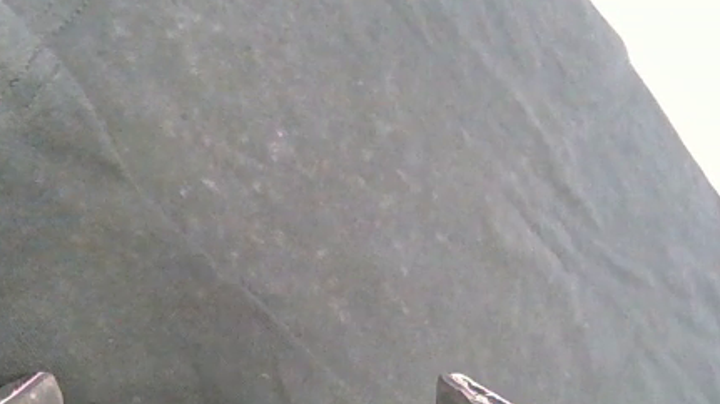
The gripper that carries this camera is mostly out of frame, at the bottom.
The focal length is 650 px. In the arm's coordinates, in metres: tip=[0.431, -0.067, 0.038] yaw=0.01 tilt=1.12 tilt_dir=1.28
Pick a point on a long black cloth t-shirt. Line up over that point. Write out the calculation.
Long black cloth t-shirt: pixel (266, 154)
Going straight down, the gripper lands at: (208, 393)
Gap right in the picture ≈ 0.016 m
Gap up in the picture ≈ 0.067 m
Picture right, in the arm's axes = (cos(yaw), sin(yaw)) = (cos(0.01), sin(0.01)) = (1.000, 0.010)
Picture up, in the arm's axes = (-sin(yaw), cos(yaw)) = (-0.010, 1.000)
Move = gap right × picture right + gap up × picture up = 0.016 × (1.000, 0.010) + 0.067 × (-0.010, 1.000) = (0.015, 0.067) m
Target = tip + move = (0.431, -0.067) + (0.015, 0.067) = (0.446, 0.000) m
Distance to move = √(0.015² + 0.067²) = 0.069 m
Lined up before moving (within 0.02 m)? 0.069 ≥ 0.02, so no
